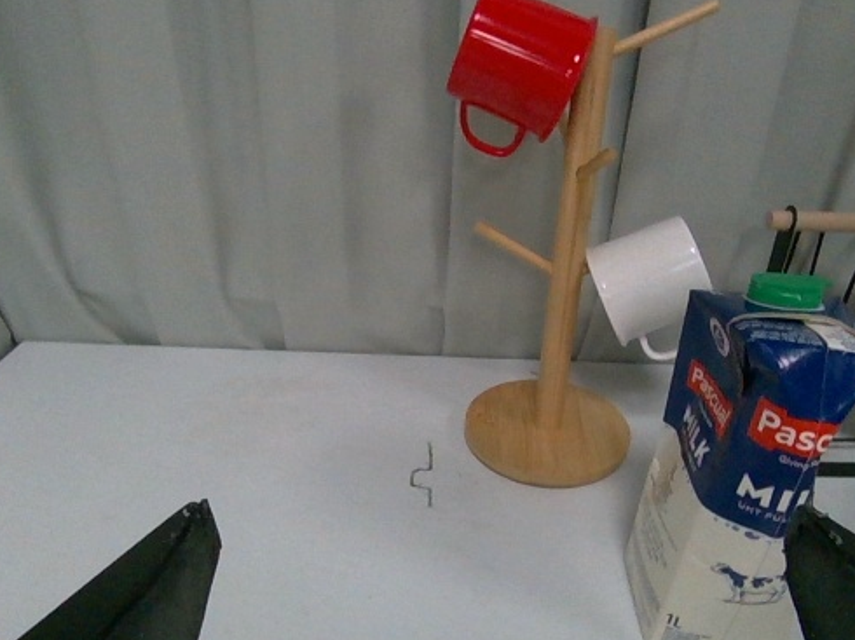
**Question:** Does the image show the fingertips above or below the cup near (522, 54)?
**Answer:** below

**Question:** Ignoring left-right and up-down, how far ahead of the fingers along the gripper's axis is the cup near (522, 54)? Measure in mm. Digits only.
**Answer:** 325

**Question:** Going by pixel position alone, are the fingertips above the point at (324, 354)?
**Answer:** no

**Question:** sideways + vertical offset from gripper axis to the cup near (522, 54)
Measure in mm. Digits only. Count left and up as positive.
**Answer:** (-44, 26)

